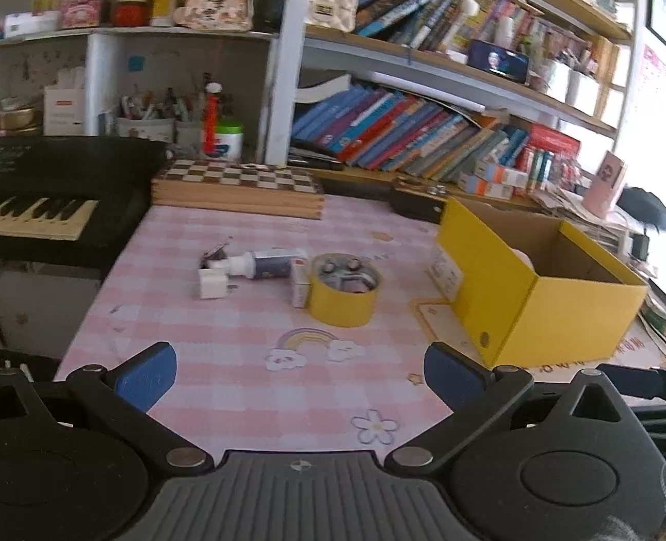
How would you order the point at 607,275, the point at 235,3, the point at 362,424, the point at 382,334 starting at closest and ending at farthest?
the point at 362,424
the point at 382,334
the point at 607,275
the point at 235,3

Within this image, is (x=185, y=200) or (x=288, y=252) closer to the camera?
(x=288, y=252)

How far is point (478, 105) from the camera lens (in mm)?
810

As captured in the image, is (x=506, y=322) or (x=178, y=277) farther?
(x=178, y=277)

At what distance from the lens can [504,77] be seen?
2.407 feet

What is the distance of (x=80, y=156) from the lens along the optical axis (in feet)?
1.89

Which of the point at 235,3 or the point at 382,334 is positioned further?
the point at 235,3

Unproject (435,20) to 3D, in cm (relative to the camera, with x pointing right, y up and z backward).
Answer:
(24.3, 55.1, -71.1)

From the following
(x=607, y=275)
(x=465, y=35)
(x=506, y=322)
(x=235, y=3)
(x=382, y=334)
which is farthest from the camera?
(x=465, y=35)

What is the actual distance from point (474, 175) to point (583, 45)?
534mm

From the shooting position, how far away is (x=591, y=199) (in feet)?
2.64

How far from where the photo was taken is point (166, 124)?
778mm

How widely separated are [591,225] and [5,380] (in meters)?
0.98

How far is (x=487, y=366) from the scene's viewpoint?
0.38m

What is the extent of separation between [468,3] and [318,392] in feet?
2.47

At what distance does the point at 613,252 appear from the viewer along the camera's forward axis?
2.506ft

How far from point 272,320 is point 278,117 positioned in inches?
17.65

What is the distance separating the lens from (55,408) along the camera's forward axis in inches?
2.84

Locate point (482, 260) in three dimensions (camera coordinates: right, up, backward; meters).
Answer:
(0.171, 0.010, -0.418)

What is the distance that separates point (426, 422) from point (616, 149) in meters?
1.02

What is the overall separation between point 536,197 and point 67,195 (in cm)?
103.3

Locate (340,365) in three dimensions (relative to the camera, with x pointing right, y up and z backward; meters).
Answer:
(0.007, -0.088, -0.353)

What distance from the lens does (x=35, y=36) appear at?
1.726 ft
